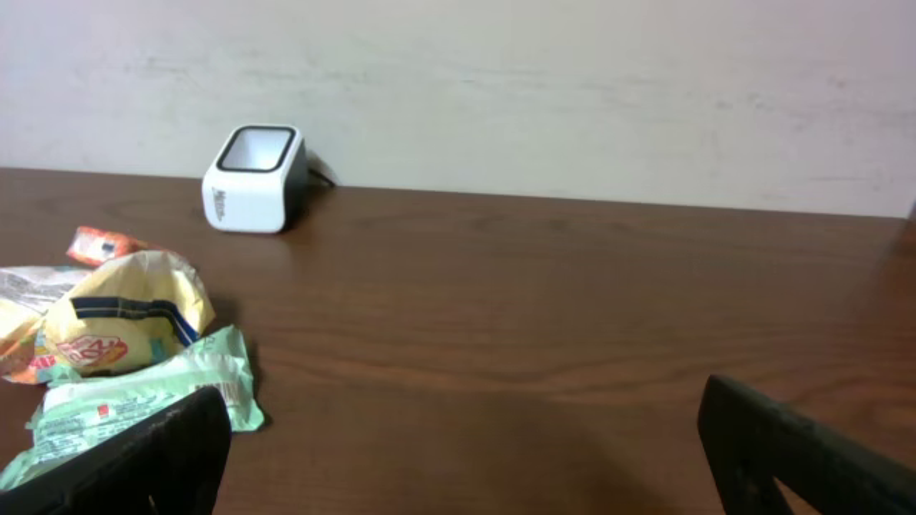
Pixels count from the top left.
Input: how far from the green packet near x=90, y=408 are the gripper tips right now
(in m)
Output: ~0.26 metres
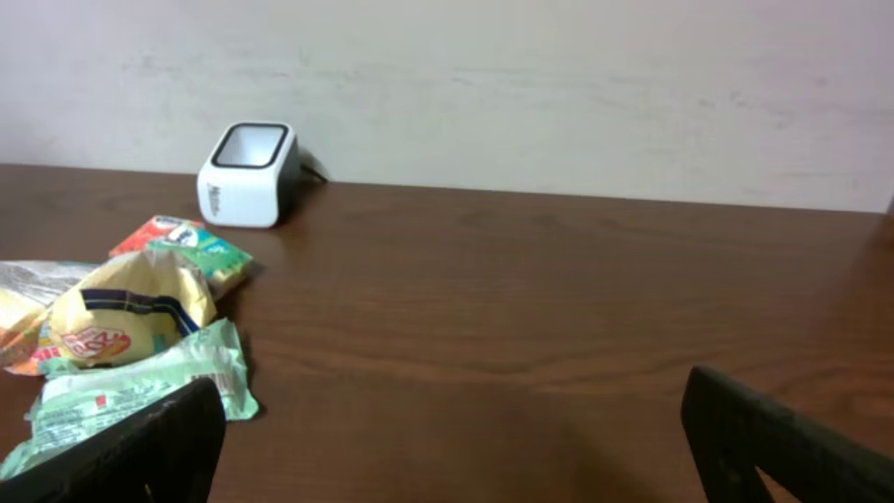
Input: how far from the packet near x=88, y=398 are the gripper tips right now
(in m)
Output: ~0.27 metres
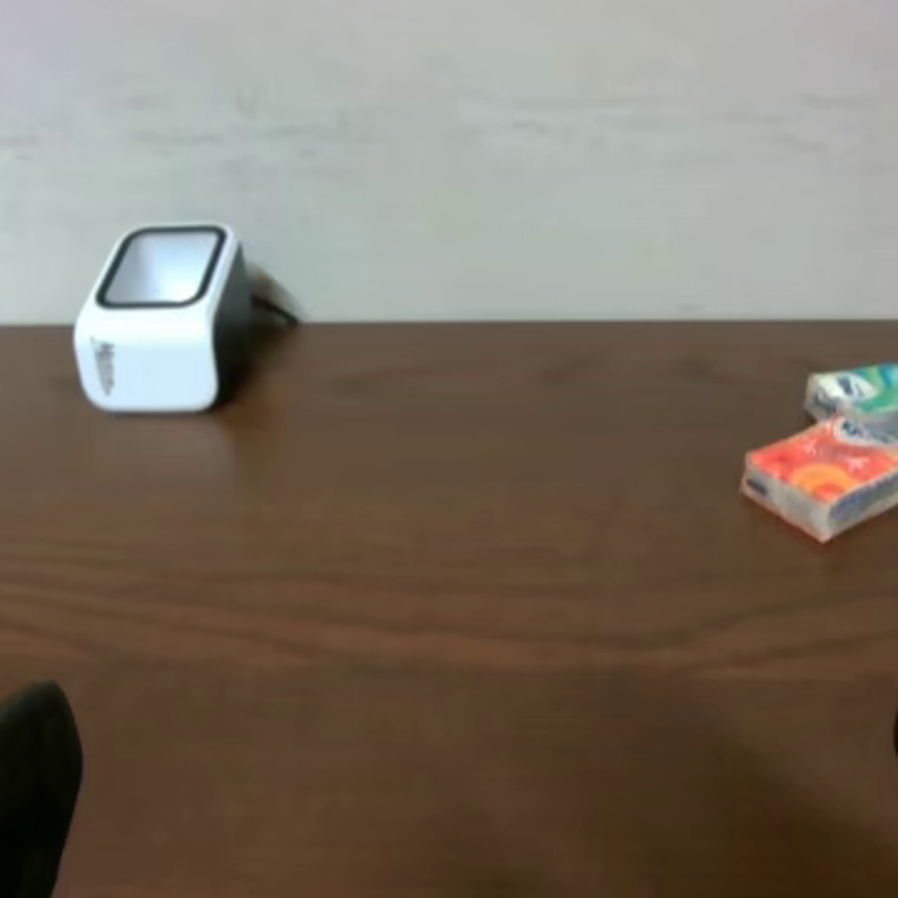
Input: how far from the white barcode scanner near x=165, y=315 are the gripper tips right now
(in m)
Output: ~0.44 metres
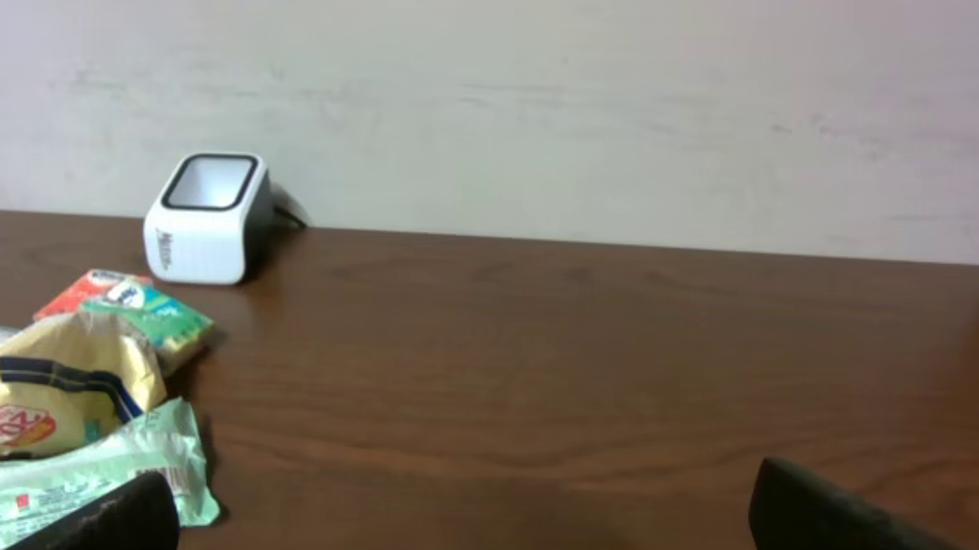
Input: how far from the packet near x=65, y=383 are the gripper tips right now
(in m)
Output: ~0.28 metres
